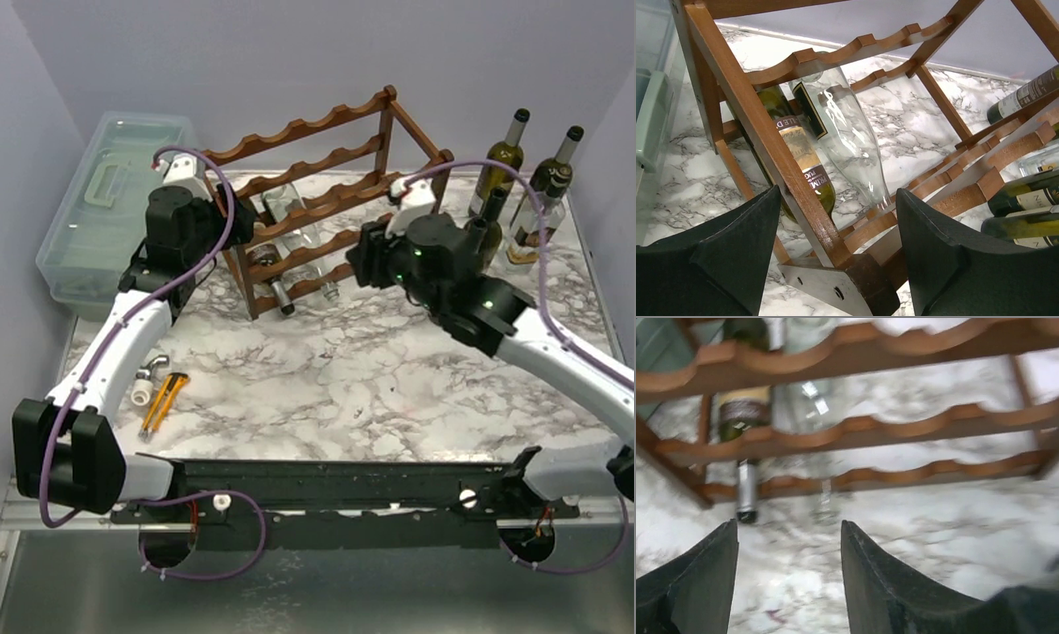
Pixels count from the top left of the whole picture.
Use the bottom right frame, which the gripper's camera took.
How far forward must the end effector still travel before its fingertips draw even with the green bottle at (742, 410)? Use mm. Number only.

278

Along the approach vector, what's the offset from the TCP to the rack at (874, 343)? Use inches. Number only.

5.4

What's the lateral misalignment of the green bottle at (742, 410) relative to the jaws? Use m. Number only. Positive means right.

-0.066

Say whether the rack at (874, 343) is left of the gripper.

no

